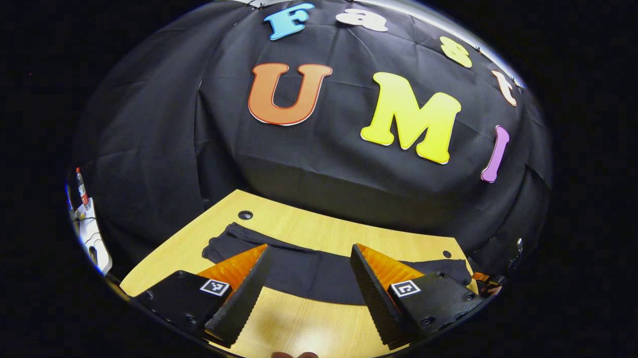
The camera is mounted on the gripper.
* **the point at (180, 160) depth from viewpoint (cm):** 54.5
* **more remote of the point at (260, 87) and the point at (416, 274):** point at (260, 87)
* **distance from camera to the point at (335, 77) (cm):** 44.6
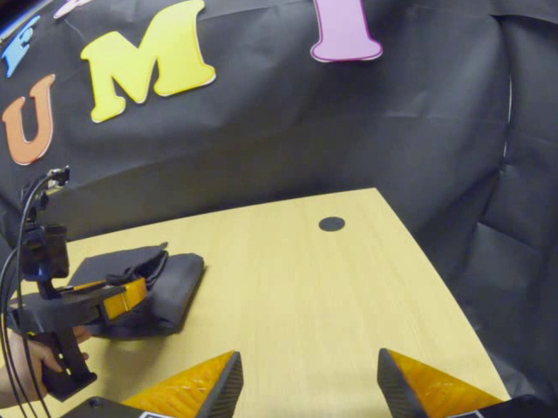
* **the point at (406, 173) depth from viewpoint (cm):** 66.3
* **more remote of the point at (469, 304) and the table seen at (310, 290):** point at (469, 304)
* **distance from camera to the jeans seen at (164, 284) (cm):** 42.4
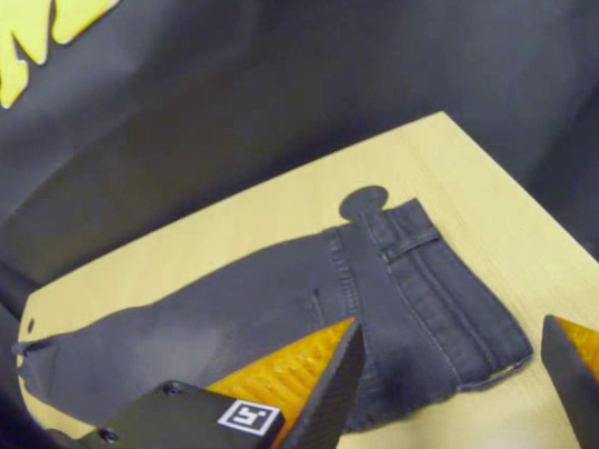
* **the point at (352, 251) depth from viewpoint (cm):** 27.9
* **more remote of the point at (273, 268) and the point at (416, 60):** point at (416, 60)
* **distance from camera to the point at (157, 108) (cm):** 42.6
